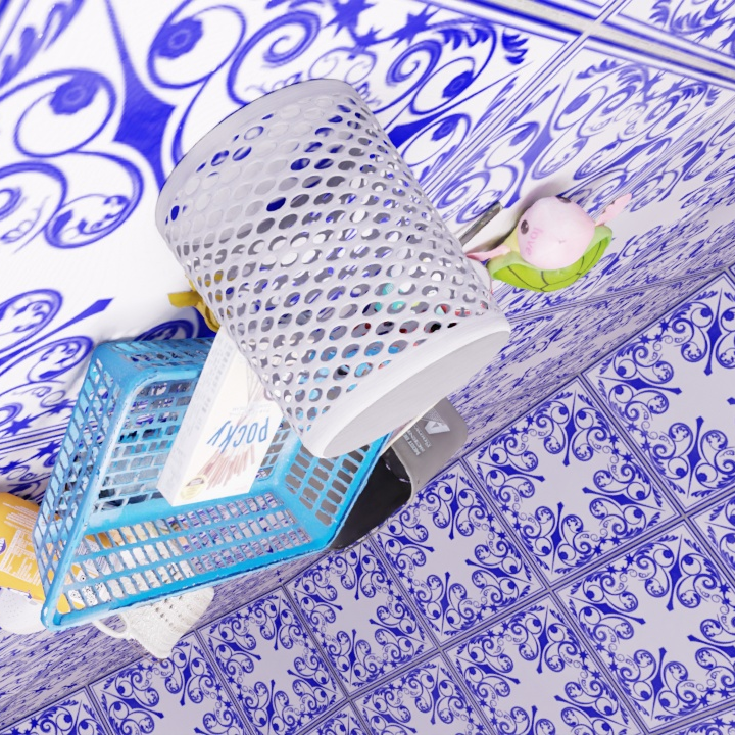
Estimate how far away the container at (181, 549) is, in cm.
84.2
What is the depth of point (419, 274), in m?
0.885
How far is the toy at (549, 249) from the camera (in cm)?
104.3
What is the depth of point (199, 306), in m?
0.689
